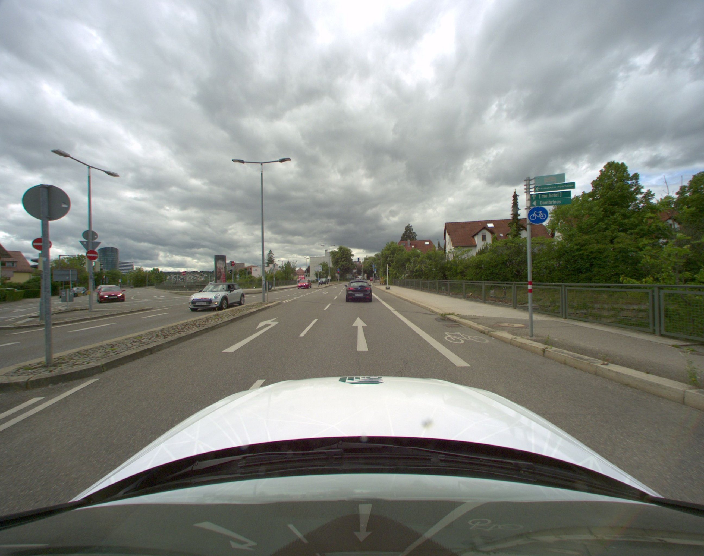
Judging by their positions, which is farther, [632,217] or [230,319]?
[632,217]

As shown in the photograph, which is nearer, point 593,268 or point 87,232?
point 87,232

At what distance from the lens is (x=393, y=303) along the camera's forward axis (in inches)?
615

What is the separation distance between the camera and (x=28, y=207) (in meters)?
4.34

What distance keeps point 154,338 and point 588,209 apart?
37685mm

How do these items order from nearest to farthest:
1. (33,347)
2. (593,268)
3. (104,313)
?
(33,347) → (104,313) → (593,268)

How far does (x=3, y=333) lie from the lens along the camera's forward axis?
28.7ft

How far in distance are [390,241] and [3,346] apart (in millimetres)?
46557

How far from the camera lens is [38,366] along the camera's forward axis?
4281 mm

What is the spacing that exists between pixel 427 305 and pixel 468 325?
15.1ft

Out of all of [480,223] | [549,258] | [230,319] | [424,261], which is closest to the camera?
[230,319]

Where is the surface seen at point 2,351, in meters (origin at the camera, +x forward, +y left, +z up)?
(6.23, 8.38, -1.74)

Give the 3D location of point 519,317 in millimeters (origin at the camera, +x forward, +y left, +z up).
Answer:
(8788, -5412, -1339)

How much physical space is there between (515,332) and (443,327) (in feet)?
6.46

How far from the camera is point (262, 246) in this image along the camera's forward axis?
15.3 metres

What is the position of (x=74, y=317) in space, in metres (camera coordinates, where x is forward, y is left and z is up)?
(12.49, 13.38, -1.92)

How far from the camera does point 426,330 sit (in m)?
7.57

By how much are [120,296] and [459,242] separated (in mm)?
45137

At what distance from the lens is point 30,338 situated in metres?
7.65

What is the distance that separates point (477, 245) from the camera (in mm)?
44346

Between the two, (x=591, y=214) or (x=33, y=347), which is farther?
(x=591, y=214)

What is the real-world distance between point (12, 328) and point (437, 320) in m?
15.4

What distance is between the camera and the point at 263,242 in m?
15.3
